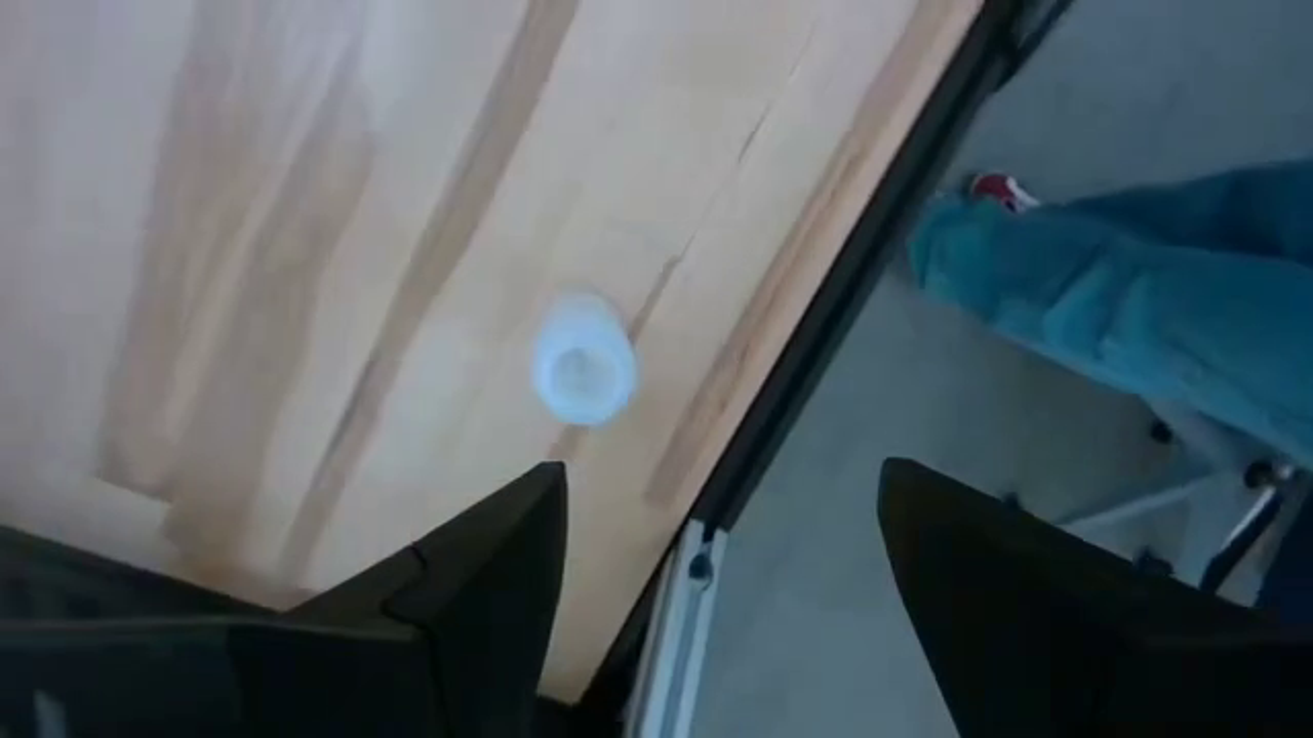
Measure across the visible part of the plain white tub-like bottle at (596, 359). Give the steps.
Physical size ≈ 3.9 cm
Edges: (534, 359), (634, 359)
Size in pixels = 634 - 534 = 100 px
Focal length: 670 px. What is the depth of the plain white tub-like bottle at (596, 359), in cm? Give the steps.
Distance = focal length × physical size / size in pixels = 670 × 3.9 / 100 = 26.1 cm
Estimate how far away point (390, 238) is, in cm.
24.0
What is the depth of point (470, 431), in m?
0.266
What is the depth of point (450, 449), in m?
0.267
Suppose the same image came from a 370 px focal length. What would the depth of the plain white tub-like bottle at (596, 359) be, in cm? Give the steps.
Distance = focal length × physical size / size in pixels = 370 × 3.9 / 100 = 14.4 cm
